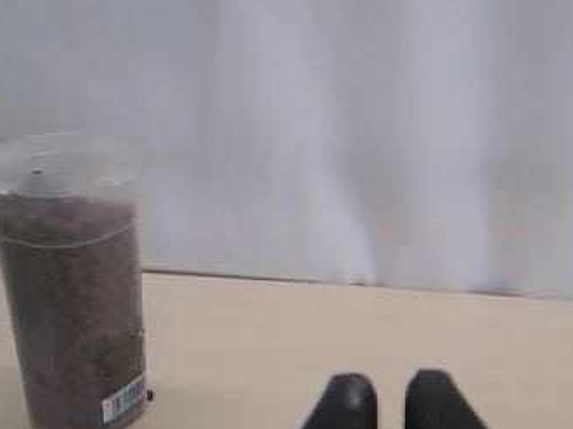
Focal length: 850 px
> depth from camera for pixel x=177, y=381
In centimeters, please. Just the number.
57.8
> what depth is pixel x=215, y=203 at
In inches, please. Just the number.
28.2
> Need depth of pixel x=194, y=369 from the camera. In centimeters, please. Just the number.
59.5
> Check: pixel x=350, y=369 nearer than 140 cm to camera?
yes
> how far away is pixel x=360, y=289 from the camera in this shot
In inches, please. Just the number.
28.1
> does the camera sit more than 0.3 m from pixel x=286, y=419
yes
